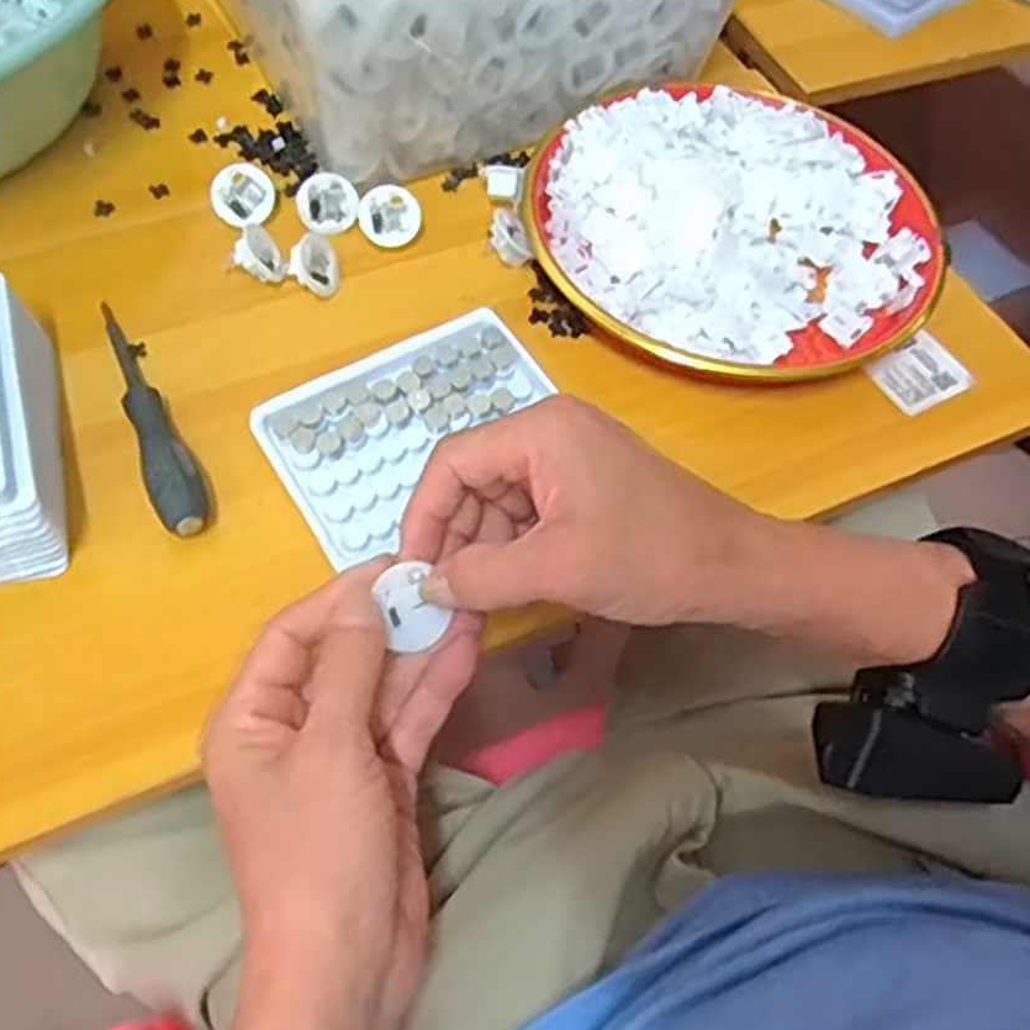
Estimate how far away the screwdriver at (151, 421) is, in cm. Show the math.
Opposite edges: (101, 307), (210, 527)
True size parallel to the image plane ~ 11.3 cm
Apparent size = sqrt((210 - 101)**2 + (527 - 307)**2) = 246 px
Focal length ~ 960 px
Distance from the camera = focal length * true size / apparent size = 960 * 11.3 / 246 = 44.1 cm
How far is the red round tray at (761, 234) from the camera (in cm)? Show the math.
Opposite edges: (527, 234), (942, 234)
True size parallel to the image plane ~ 23.0 cm
Apparent size = 942 - 527 = 415 px
Distance from the camera = focal length * true size / apparent size = 960 * 23.0 / 415 = 53.2 cm
